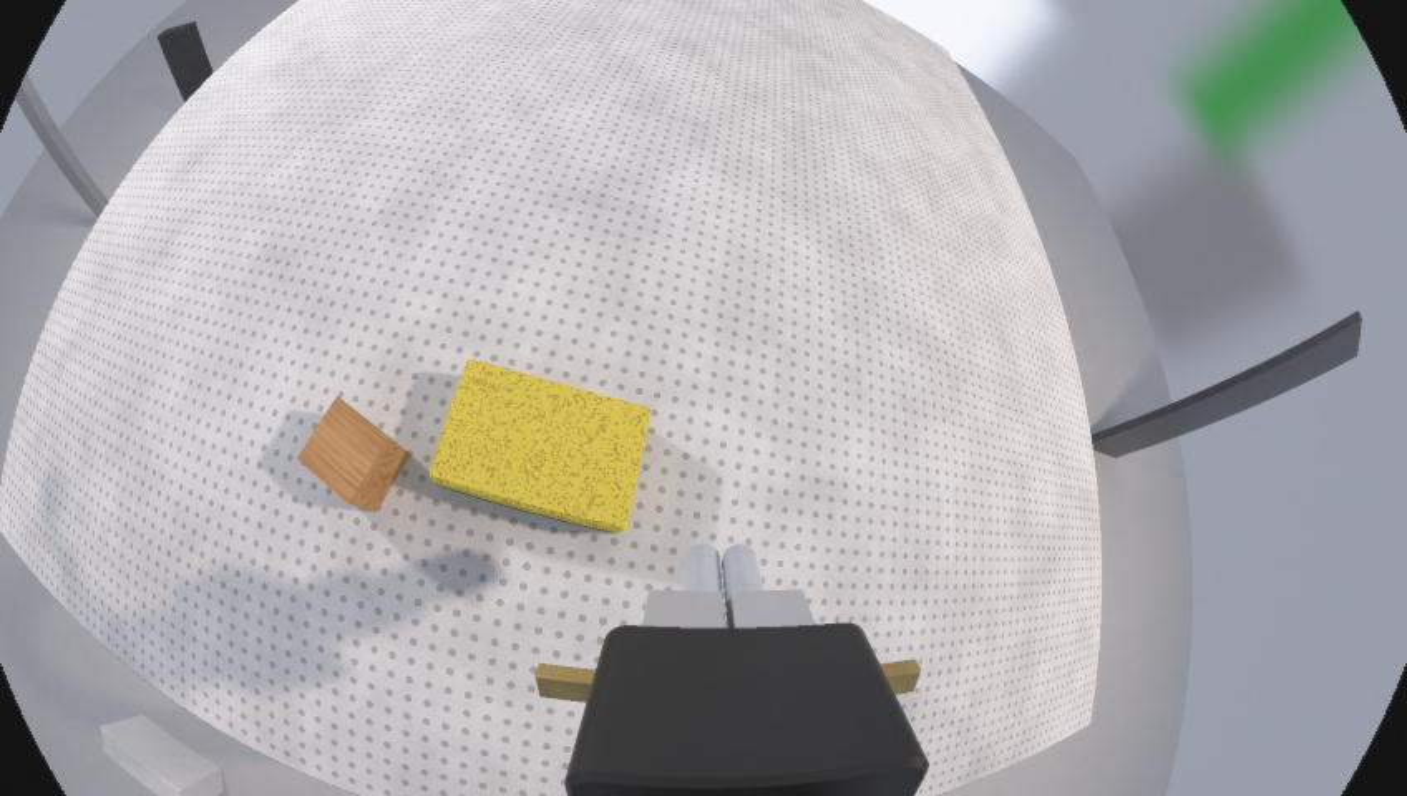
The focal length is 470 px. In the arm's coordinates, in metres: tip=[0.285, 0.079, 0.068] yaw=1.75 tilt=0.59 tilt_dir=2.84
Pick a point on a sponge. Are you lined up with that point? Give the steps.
Sponge: pixel (541, 446)
Going straight down, the gripper lands at: (671, 561)
Offset right in the image ≈ -0.076 m
Offset up in the image ≈ 0.052 m
Image right, in the arm's axes = (cos(yaw), sin(yaw)) = (cos(1.75), sin(1.75)) = (-0.178, 0.984)
Image up, in the arm's axes = (-sin(yaw), cos(yaw)) = (-0.984, -0.178)
Move = offset right · image right + offset up · image up = -0.076 · (-0.178, 0.984) + 0.052 · (-0.984, -0.178) = (-0.038, -0.084) m
Target = tip + move = (0.285, 0.079) + (-0.038, -0.084) = (0.247, -0.005) m
Length of the move = √((-0.038)² + (-0.084)²) = 0.092 m
Lined up (within 0.02 m)? 0.092 ≥ 0.02, so no
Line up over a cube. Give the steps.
Cube: pixel (354, 456)
Going straight down, the gripper lands at: (671, 561)
Offset right in the image ≈ -0.172 m
Offset up in the image ≈ 0.033 m
Image right, in the arm's axes = (cos(yaw), sin(yaw)) = (cos(1.75), sin(1.75)) = (-0.178, 0.984)
Image up, in the arm's axes = (-sin(yaw), cos(yaw)) = (-0.984, -0.178)
Move = offset right · image right + offset up · image up = -0.172 · (-0.178, 0.984) + 0.033 · (-0.984, -0.178) = (-0.002, -0.175) m
Target = tip + move = (0.285, 0.079) + (-0.002, -0.175) = (0.283, -0.096) m
Length of the move = √((-0.002)² + (-0.175)²) = 0.175 m
Lined up before the move (within 0.02 m)? 0.175 ≥ 0.02, so no
